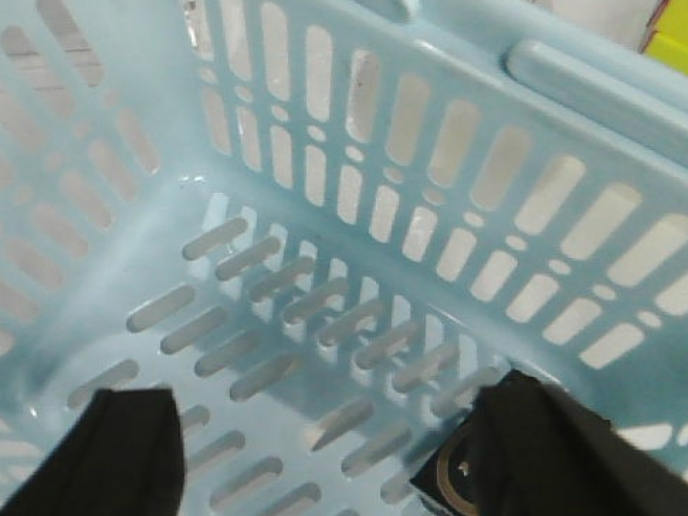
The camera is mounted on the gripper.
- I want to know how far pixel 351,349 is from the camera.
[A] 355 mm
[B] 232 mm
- [A]
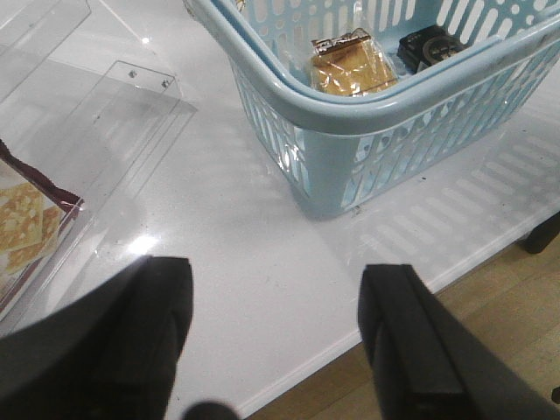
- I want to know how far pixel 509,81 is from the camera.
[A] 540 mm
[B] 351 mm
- [B]
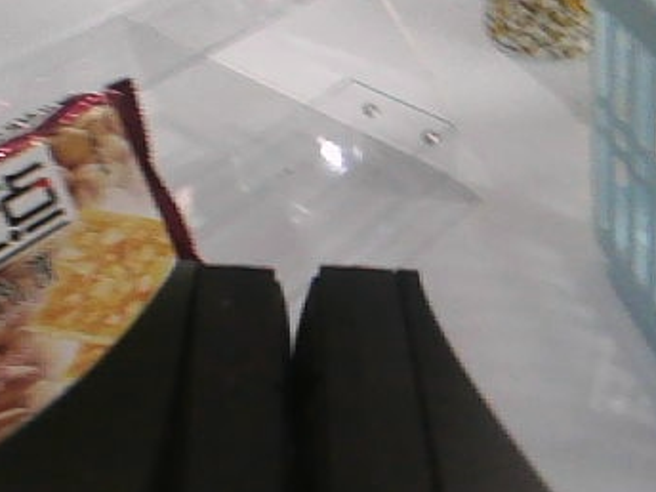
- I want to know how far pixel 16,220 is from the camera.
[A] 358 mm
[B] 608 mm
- [A]
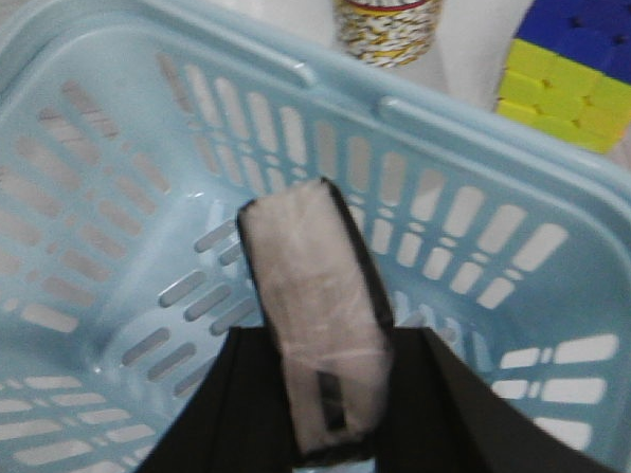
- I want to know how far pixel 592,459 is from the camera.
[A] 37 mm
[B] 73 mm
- [B]
